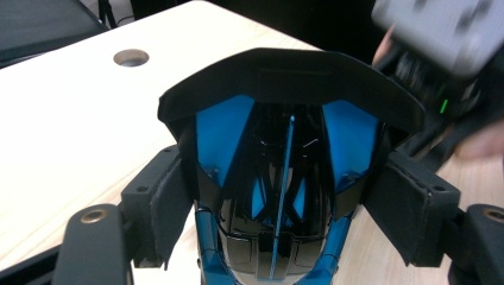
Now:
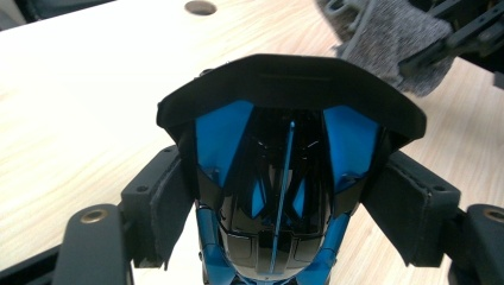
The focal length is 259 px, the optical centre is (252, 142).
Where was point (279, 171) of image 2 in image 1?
moved
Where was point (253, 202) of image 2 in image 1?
moved
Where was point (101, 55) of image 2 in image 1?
[3, 132]
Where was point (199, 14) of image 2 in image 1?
[130, 65]
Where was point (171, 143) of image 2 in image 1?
hidden
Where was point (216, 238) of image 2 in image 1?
on the gripper
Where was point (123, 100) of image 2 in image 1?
[23, 189]
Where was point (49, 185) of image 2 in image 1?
out of view
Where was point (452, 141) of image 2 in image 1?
hidden
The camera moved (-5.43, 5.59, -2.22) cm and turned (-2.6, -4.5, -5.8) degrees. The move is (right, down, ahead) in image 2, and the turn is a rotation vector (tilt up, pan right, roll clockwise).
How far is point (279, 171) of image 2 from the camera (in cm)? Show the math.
Same point in image 1: it moved, so can't triangulate
Depth by eye ≈ 7.7 cm
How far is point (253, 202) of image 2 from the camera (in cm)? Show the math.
Same point in image 1: it moved, so can't triangulate
Depth by eye ≈ 8.0 cm
